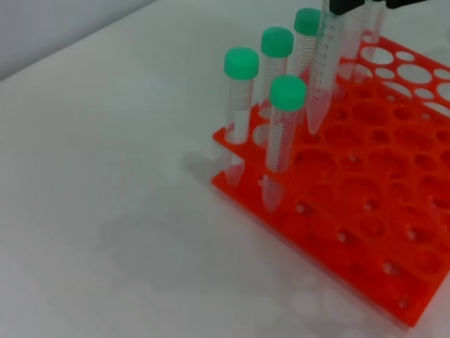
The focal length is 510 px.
**Width across the cap at 288,89, please. Give it in mm. Just the number.**
20

**Of the two, the cap at 288,89 and the test tube rack at 418,145, which one is farther back?**
test tube rack

